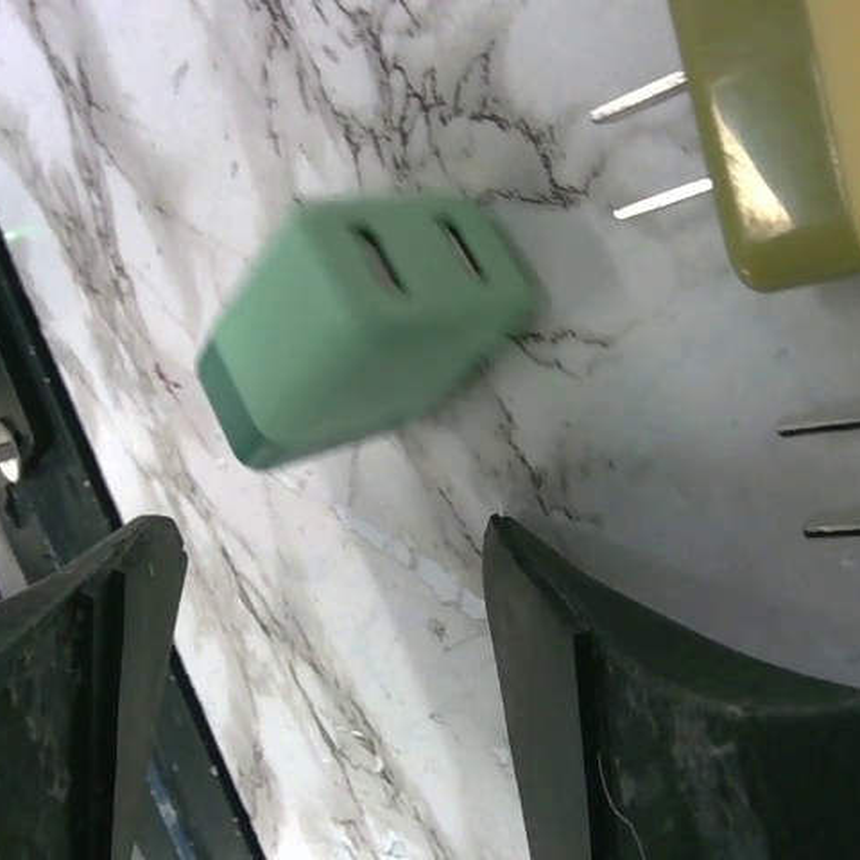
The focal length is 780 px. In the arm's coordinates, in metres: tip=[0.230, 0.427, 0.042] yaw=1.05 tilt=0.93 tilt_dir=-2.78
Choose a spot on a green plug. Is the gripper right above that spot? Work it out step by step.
Green plug: at (362, 325)
Spot straight below the gripper: (427, 490)
Error right in the image: about 0.022 m (measured parallel to the ground, though from here the point appears left of the landing spot)
Error up in the image: about 0.045 m
Image right, in the arm's axes = (cos(yaw), sin(yaw)) = (cos(1.05), sin(1.05)) = (0.498, 0.867)
Image up, in the arm's axes = (-sin(yaw), cos(yaw)) = (-0.867, 0.498)
Move = error right * image right + error up * image up = 0.022 * (0.498, 0.867) + 0.045 * (-0.867, 0.498) = (-0.028, 0.041) m
Target = tip + move = (0.230, 0.427) + (-0.028, 0.041) = (0.202, 0.468) m
Length of the move = sqrt((-0.028)^2 + 0.041^2) = 0.050 m
Lined up (within 0.02 m)? 0.050 >= 0.02, so no
